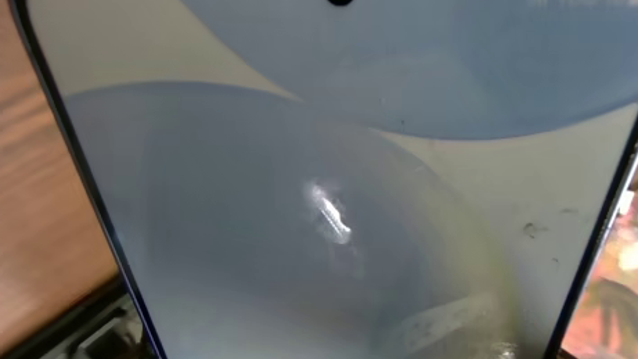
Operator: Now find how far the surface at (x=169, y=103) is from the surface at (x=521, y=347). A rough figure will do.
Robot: roughly 7cm
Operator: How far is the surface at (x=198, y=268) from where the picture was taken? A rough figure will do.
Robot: roughly 8cm
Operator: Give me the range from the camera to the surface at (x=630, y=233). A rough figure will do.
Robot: roughly 88cm
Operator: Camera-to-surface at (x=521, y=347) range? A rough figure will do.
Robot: roughly 8cm
